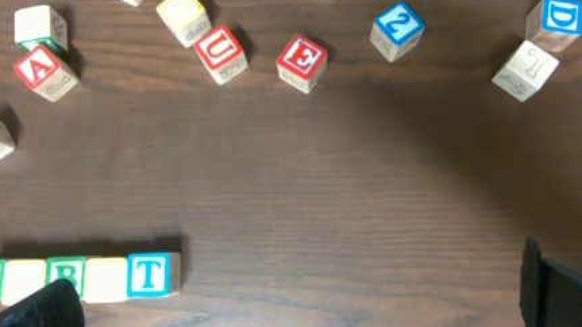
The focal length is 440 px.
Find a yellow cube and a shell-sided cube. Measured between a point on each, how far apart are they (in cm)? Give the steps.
Yellow cube: pixel (106, 269), depth ≈ 30.9 cm
Shell-sided cube: pixel (530, 66), depth ≈ 33.1 cm
Offset across the image ≈ 34.5 cm
Depth offset = 33.1 - 30.9 = 2.2 cm
Straight-line distance = √(offset across the image² + depth offset²) = √(34.5² + 2.2²) = 34.6 cm
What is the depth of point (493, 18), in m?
0.376
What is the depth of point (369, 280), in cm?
32.9
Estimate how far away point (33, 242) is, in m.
0.347
